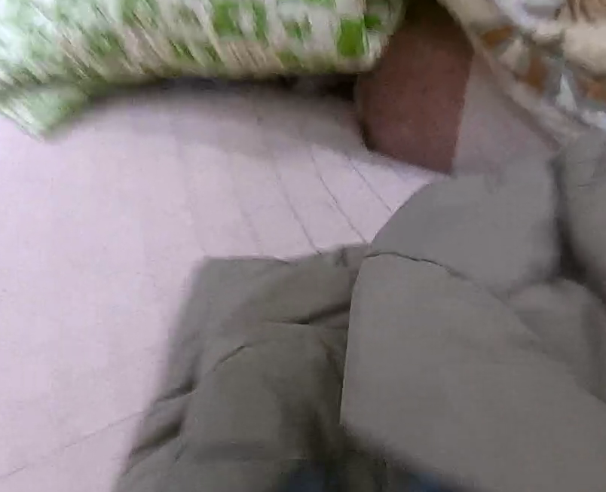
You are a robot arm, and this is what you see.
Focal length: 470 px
Between the pink quilted bed near 19,316 and the grey padded jacket near 585,377, the lens is nearest to the grey padded jacket.
Comparing how far the point at 154,440 and the point at 482,337 are from the camera, the farther is the point at 154,440.
The nearer to the camera, of the point at 107,272 and the point at 9,161, is the point at 107,272.
Along the camera's viewing axis, the point at 570,282 is 12.5 centimetres out.
Measured point to point, the pink quilted bed near 19,316 and the grey padded jacket near 585,377 are 29.4 centimetres apart.
The photo places the point at 437,298 at a depth of 11.7 centimetres.
The distance between the lens and the point at 489,352 is 10.1 centimetres.
The direct distance between the point at 482,337 and the point at 154,440 works out to 11.1 centimetres.
